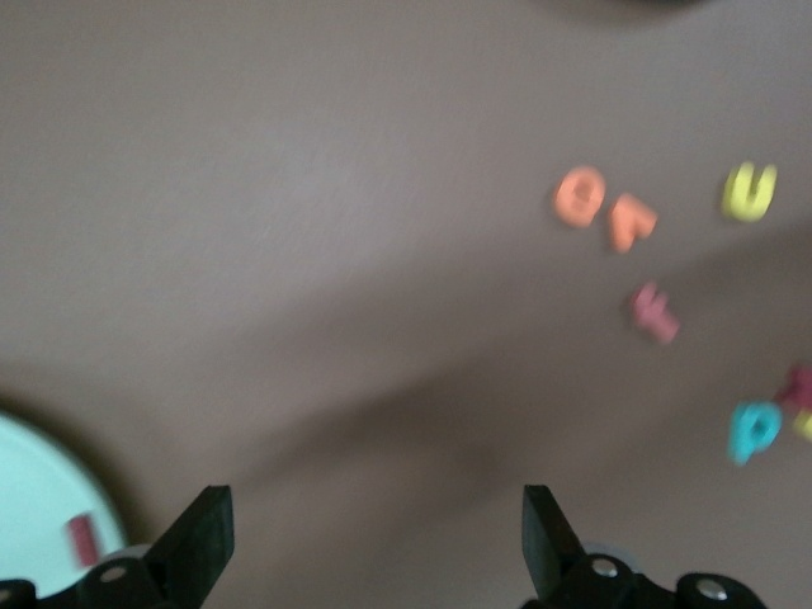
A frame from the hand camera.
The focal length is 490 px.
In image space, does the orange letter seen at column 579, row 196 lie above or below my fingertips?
above
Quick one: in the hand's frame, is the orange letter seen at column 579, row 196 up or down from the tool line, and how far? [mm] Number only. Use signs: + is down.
-114
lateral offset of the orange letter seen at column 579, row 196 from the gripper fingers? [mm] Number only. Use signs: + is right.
+100
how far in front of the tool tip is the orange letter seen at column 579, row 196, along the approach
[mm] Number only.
107
